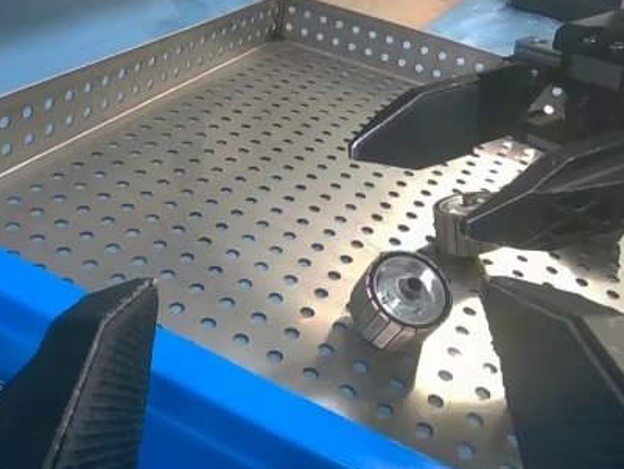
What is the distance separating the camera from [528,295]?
93mm

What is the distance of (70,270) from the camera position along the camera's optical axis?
0.25 m

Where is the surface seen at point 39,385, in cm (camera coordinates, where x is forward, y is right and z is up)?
(6.6, -3.1, -1.7)

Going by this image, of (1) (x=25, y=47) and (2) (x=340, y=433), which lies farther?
(1) (x=25, y=47)

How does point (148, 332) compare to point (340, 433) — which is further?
point (340, 433)

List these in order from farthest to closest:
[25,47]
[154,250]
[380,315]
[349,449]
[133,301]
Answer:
[25,47] > [154,250] > [380,315] > [349,449] > [133,301]

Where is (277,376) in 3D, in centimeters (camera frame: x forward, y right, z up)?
(22.6, -1.3, -5.3)

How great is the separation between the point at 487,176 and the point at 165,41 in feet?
0.74

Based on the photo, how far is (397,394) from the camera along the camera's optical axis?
0.23 m

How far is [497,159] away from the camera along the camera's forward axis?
1.360 feet

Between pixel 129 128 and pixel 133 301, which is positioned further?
pixel 129 128

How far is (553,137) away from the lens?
0.22m

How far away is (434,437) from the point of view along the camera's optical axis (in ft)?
0.71

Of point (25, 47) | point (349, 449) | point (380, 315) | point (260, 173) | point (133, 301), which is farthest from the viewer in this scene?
point (25, 47)

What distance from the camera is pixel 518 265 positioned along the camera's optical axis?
31.8cm

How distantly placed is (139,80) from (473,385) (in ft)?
0.90

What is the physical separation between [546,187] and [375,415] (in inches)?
4.03

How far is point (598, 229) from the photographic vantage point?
0.18 meters

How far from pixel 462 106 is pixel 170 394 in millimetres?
138

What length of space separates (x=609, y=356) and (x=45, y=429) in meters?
0.07

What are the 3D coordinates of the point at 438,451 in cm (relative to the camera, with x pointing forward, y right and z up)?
(21.2, 4.3, -7.4)

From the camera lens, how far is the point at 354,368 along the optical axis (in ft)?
0.78

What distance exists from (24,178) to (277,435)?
23.0cm
